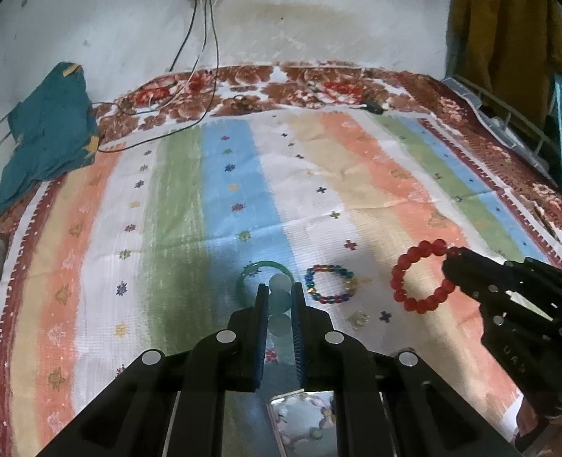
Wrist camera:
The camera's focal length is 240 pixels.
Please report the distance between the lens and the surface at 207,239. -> Roughly 34.1 centimeters.
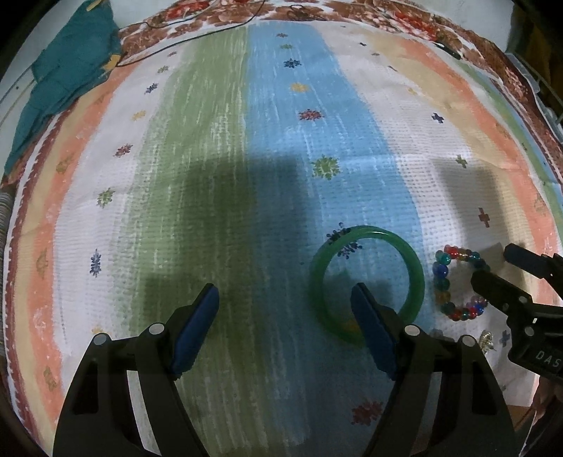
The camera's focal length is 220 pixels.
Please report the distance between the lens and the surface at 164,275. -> Roughly 12.2 centimeters.
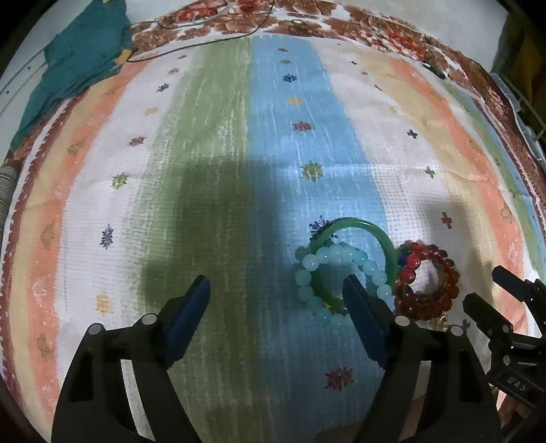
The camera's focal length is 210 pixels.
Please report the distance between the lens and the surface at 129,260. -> Roughly 13.7 centimeters.
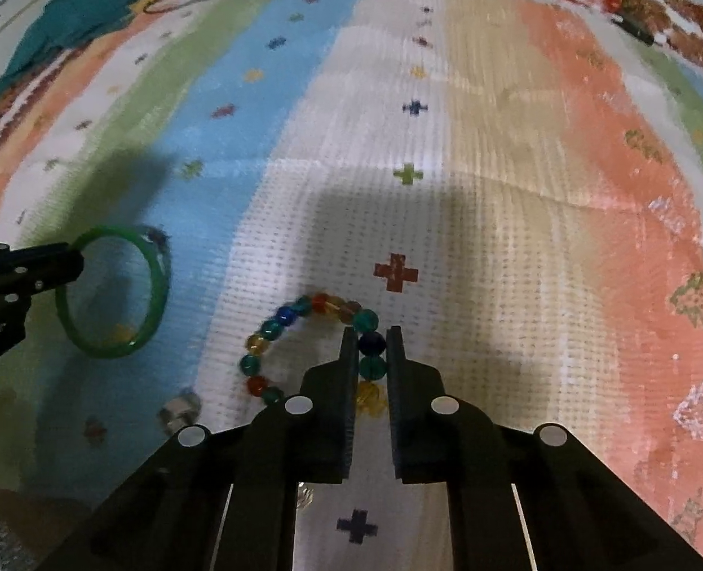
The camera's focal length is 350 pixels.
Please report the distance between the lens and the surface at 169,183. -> Roughly 20.2 centimeters.
